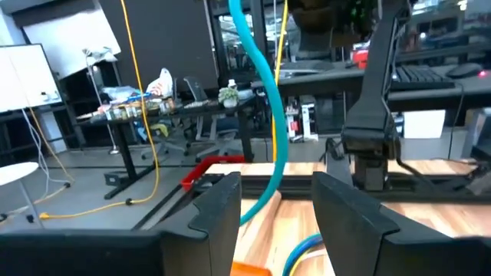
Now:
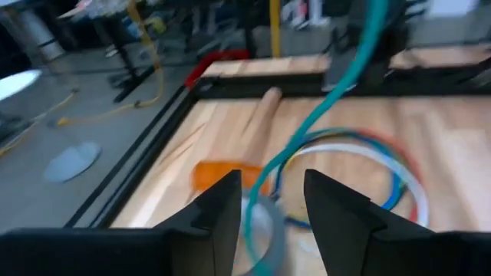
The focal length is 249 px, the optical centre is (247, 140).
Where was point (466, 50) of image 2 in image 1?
[450, 162]
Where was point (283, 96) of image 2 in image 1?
[283, 198]
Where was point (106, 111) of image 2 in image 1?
[94, 207]
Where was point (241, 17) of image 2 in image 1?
[240, 128]
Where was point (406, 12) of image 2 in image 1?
[393, 126]
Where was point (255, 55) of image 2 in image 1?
[252, 161]
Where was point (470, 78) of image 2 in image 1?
[465, 186]
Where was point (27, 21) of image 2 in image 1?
[43, 120]
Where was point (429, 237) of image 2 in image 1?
on the gripper
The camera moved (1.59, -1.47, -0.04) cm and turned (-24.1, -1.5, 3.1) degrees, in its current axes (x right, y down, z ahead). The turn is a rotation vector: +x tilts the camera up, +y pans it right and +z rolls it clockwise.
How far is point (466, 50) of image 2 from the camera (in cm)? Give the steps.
Match in image 1: (450, 162)
Lens distortion: small
Corrected for the turn = (450, 162) rotated by (24.1, 1.5, -3.1) degrees = (473, 41)
Parallax in y = 41 - 50 = -9 px, too small to triangulate
Depth by eye ≈ 49.1 cm
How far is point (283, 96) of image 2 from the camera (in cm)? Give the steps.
Match in image 1: (283, 198)
Lens distortion: small
Corrected for the turn = (283, 198) rotated by (24.1, 1.5, -3.1) degrees = (290, 89)
Parallax in x = 290 - 283 = 7 px, too small to triangulate
Depth by eye ≈ 49.6 cm
